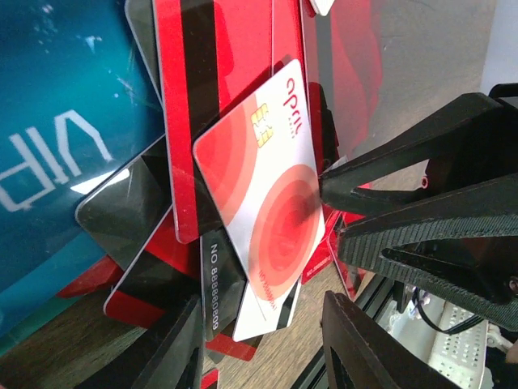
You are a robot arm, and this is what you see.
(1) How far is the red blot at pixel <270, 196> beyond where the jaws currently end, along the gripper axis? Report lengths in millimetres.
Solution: 27 mm
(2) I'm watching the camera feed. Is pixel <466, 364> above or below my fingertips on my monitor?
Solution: below
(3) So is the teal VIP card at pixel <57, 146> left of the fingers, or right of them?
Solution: left
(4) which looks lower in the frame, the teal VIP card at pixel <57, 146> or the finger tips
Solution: the finger tips
